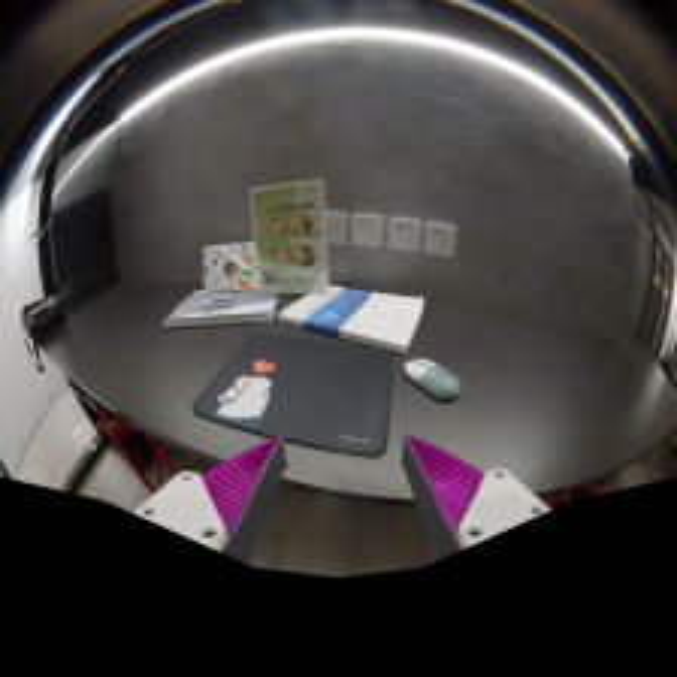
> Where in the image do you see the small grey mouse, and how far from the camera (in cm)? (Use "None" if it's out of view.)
(x=433, y=379), 41.1 cm
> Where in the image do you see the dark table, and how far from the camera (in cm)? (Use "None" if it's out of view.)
(x=515, y=409), 37.3 cm
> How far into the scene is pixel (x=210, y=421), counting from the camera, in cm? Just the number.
34.2
